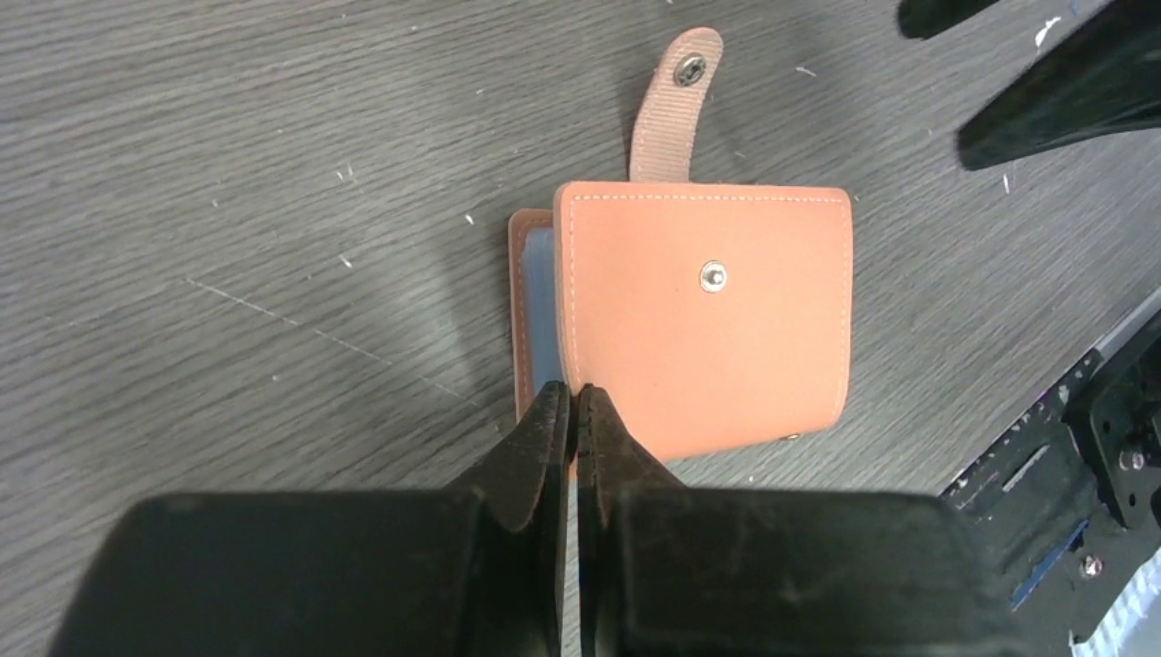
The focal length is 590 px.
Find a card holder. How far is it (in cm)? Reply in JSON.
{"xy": [683, 277], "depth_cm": 15.3}
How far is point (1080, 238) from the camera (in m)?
0.293
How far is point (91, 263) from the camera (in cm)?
12.8
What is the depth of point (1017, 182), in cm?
27.3
